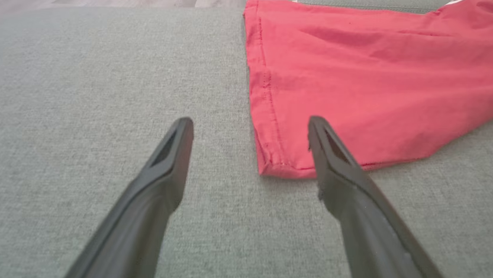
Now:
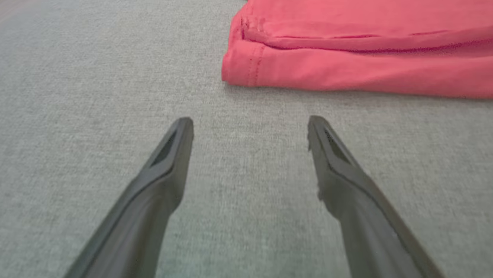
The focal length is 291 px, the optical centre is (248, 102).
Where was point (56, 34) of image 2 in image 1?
out of view
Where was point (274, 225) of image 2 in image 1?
[185, 269]
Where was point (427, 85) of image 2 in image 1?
hidden
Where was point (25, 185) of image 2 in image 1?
out of view
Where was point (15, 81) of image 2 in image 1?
out of view
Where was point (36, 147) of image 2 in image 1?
out of view
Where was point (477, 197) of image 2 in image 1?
hidden
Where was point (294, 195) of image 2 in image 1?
[205, 238]
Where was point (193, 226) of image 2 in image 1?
hidden
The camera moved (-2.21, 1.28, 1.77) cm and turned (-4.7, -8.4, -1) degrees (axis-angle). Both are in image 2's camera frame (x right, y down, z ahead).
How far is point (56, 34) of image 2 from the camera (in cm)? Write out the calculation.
Match in image 1: out of view, so can't triangulate
Depth ≈ 26.0 cm
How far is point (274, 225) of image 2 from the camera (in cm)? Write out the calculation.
Match in image 1: (185, 269)
Lens distortion: small
Corrected for the turn = (185, 269) rotated by (4.7, 8.4, 1) degrees = (228, 235)
Disparity in x = 228 - 274 = -46 px
Pixels from centre = 228 - 248 = -20 px
Depth = (focal length · move right - pixels from centre · move ahead) / disparity = (291 · (-2.21) - (-20) · 1.77) / (-46) = (-643.11 - (-35.4)) / (-46) = -607.71 / (-46) = 13.2 cm
